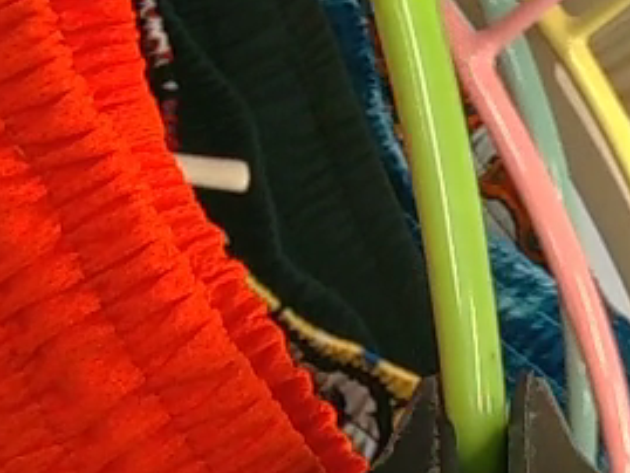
Of the pair point (307, 333) and point (411, 94), the one farther out is point (307, 333).
Between point (570, 296) and point (195, 115), the object deeper in the scene is point (195, 115).
Point (375, 317) has a depth from the camera of 0.23 m.
Point (469, 195) sits 0.11 m from the camera.
The estimated depth of point (10, 347) from the camera is 0.14 m.
A string stretched from point (469, 195) to point (307, 333) would measure 0.11 m.
